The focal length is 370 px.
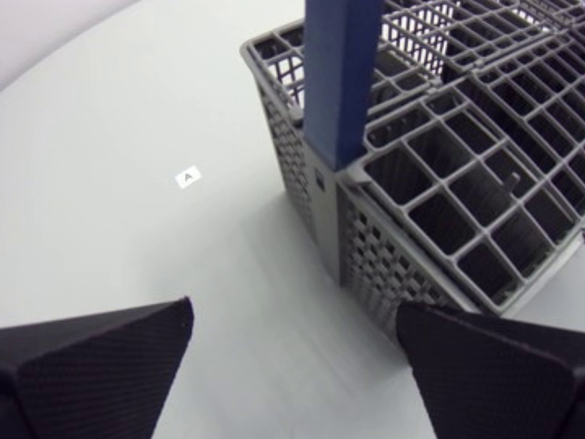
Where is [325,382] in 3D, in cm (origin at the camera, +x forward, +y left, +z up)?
(18.9, -1.8, -9.0)

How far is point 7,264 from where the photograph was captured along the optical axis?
251 mm

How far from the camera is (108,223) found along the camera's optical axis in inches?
10.12

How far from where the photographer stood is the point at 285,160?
201mm

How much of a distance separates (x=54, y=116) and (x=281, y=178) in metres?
0.28

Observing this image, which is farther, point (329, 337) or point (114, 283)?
point (114, 283)

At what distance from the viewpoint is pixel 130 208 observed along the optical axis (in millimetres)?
261

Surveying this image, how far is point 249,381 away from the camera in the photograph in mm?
193

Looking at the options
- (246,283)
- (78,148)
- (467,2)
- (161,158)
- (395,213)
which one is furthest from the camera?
(78,148)

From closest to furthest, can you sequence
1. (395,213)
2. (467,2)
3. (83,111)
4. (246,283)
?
(395,213)
(467,2)
(246,283)
(83,111)

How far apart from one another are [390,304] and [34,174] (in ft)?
1.11

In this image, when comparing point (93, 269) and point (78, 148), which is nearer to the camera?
point (93, 269)

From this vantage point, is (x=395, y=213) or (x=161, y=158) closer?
(x=395, y=213)

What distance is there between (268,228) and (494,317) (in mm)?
178

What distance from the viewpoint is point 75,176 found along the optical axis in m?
0.29

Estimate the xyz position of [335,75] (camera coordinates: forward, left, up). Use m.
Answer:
(0.096, -0.012, 0.040)

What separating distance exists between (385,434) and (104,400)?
162 millimetres

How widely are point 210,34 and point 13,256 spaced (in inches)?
11.84

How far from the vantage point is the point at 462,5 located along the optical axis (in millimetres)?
163

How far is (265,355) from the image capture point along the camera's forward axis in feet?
0.66

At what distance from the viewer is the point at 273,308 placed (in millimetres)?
213

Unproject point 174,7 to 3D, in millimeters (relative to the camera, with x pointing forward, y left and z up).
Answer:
(412, 156, 280)

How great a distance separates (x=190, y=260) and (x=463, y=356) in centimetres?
19.3
